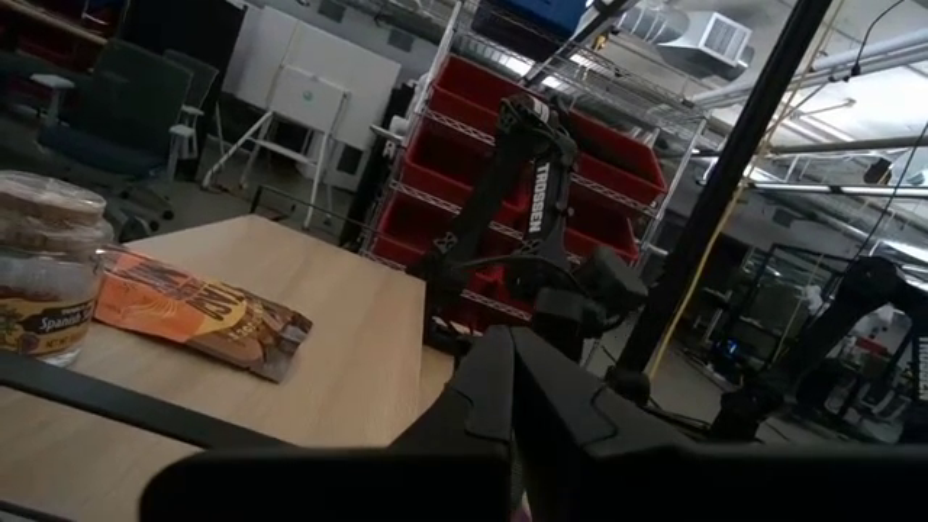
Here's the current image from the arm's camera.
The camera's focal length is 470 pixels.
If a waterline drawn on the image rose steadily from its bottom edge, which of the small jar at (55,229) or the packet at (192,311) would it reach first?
the packet

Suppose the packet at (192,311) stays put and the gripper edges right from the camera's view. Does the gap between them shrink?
no

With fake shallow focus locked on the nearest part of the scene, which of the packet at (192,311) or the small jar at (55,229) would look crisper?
the small jar

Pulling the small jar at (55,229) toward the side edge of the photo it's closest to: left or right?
left

